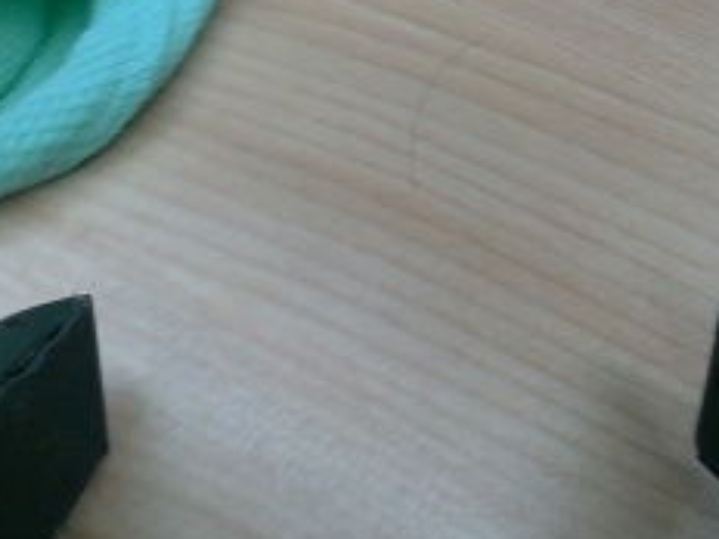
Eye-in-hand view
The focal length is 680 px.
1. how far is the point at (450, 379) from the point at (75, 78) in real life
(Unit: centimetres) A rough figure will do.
8
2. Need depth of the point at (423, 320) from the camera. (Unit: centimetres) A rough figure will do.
11
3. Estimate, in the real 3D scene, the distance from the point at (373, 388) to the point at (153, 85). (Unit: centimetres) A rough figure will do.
7
